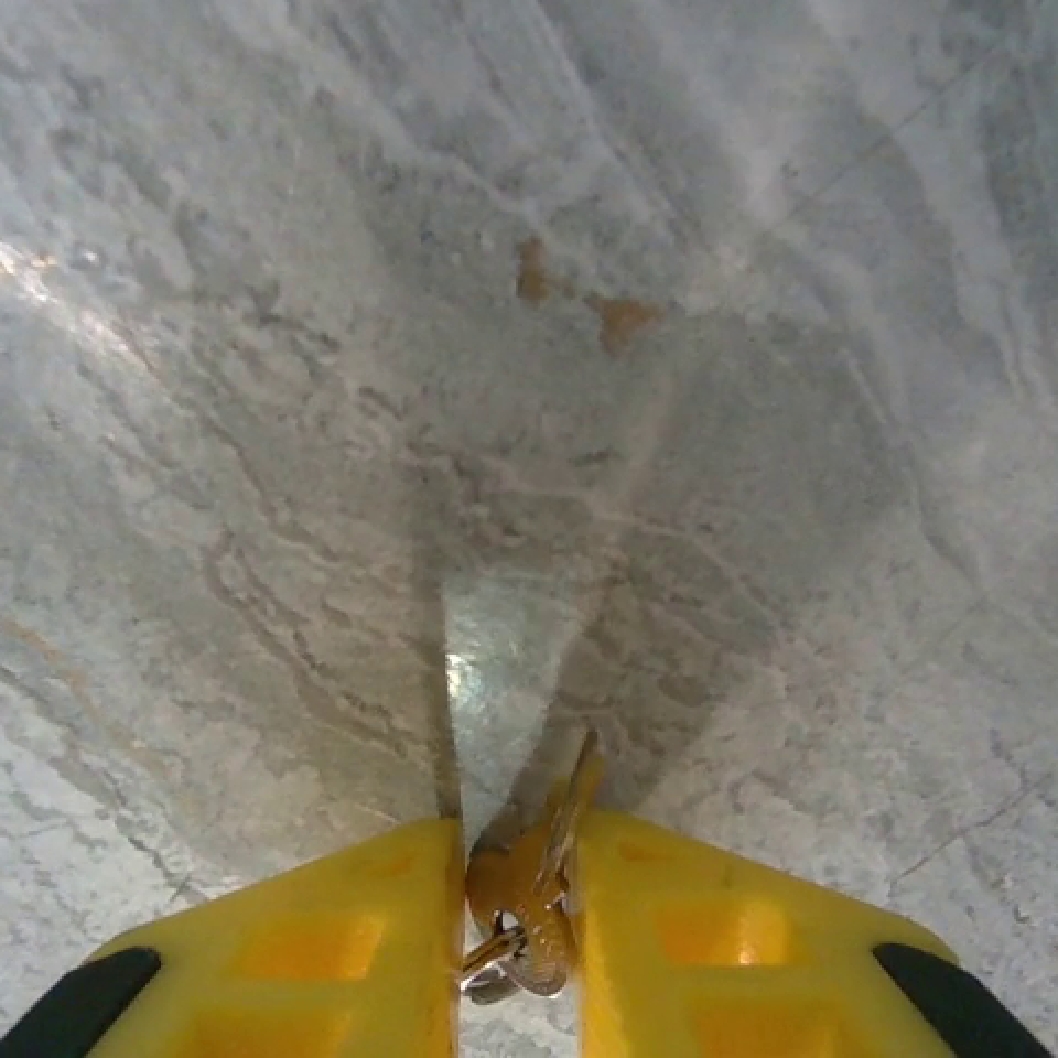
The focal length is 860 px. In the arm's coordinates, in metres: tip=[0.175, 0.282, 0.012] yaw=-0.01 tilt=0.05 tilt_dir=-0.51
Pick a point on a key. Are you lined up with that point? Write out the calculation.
Key: pixel (536, 860)
Where the gripper would land: (519, 855)
Offset right in the picture ≈ 0.002 m
Offset up in the picture ≈ 0.001 m
Picture right, in the arm's axes = (cos(yaw), sin(yaw)) = (cos(-0.01), sin(-0.01)) = (1.000, -0.010)
Picture up, in the arm's axes = (-sin(yaw), cos(yaw)) = (0.010, 1.000)
Move = offset right * picture right + offset up * picture up = 0.002 * (1.000, -0.010) + 0.001 * (0.010, 1.000) = (0.002, 0.001) m
Target = tip + move = (0.175, 0.282) + (0.002, 0.001) = (0.177, 0.283) m
Length of the move = sqrt(0.002^2 + 0.001^2) = 0.002 m
Lined up (within 0.02 m)? 0.002 < 0.02, so yes
